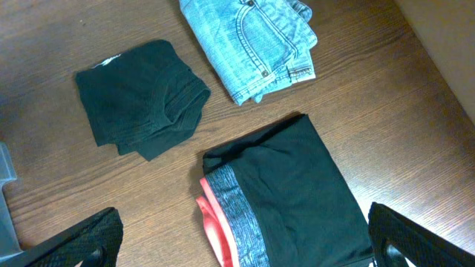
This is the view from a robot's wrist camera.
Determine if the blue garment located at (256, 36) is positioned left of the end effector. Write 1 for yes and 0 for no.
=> 0
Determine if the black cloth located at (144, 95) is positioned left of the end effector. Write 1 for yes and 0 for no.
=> 1
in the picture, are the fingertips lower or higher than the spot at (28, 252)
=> The fingertips are higher in the picture.
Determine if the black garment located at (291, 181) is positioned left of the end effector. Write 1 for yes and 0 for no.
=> 0
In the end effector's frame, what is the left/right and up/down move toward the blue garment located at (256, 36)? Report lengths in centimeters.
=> Aligning the claw with the blue garment located at (256, 36) in the gripper's own frame takes 2.9 cm right and 5.3 cm up.
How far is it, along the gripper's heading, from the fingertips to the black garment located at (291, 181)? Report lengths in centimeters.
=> 20.7 cm in the pointing direction.
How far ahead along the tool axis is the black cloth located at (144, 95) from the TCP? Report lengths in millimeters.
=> Something like 256 mm.
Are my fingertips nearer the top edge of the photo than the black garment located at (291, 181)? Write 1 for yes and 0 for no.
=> 0.
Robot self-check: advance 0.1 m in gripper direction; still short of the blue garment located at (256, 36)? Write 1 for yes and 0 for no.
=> 1
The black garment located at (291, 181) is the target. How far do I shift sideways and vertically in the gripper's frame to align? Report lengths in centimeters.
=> The gripper should go 7.7 cm right and 13.1 cm down.
